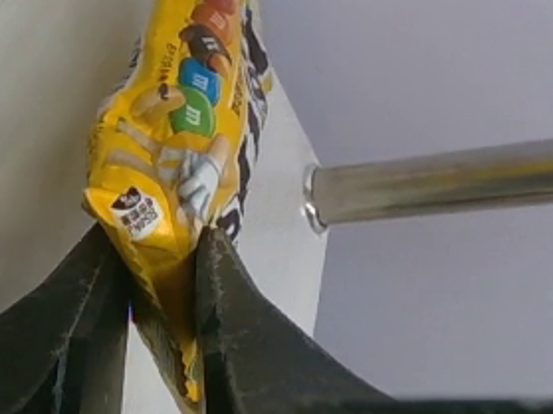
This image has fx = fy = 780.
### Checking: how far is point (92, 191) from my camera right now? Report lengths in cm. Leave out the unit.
12

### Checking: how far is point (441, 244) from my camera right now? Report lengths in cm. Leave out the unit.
50

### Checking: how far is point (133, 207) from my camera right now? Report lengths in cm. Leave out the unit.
13

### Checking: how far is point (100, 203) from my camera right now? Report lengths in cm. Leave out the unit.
12

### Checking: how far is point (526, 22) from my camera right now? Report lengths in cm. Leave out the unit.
48

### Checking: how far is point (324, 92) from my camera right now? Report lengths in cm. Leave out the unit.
53

